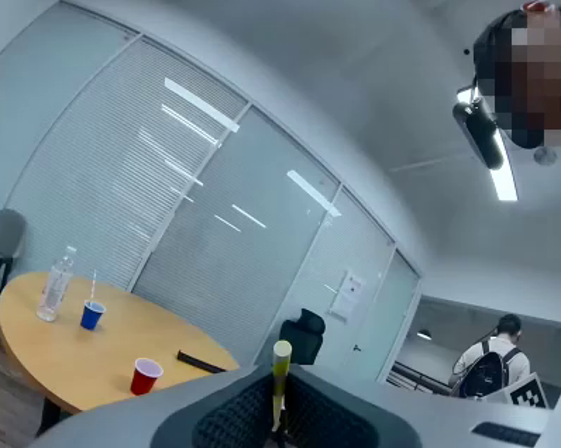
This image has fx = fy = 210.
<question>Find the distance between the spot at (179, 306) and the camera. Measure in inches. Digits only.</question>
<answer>51.5</answer>
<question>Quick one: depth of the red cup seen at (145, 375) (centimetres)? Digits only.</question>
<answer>36.9</answer>
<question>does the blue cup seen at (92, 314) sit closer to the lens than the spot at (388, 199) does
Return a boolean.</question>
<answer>true</answer>
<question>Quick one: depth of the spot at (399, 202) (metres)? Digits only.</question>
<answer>2.536</answer>
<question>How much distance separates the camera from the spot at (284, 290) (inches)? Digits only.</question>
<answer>66.4</answer>
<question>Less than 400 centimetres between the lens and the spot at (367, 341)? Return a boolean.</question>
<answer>true</answer>
